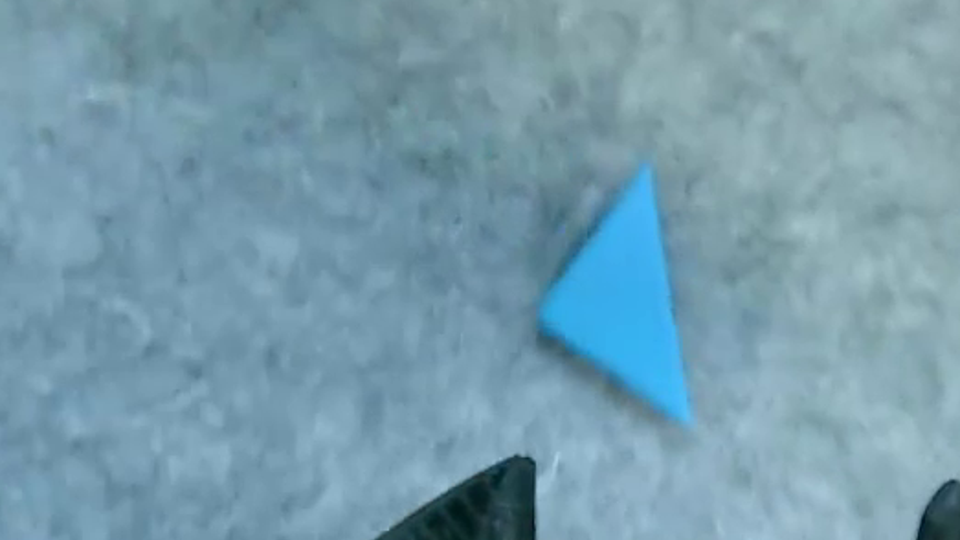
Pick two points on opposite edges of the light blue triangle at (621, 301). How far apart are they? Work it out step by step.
Actual span ~ 2.7 cm
Edges: (538, 315), (670, 293)
Span in pixels = sqrt((670 - 538)**2 + (315 - 293)**2) = 134 px
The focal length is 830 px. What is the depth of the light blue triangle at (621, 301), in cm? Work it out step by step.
Depth = focal length * actual span / span in pixels = 830 * 2.7 / 134 = 16.7 cm
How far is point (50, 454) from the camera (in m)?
0.17
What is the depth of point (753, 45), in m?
0.17
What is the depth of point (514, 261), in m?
0.17
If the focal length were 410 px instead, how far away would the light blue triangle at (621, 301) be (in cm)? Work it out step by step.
Depth = focal length * actual span / span in pixels = 410 * 2.7 / 134 = 8.3 cm
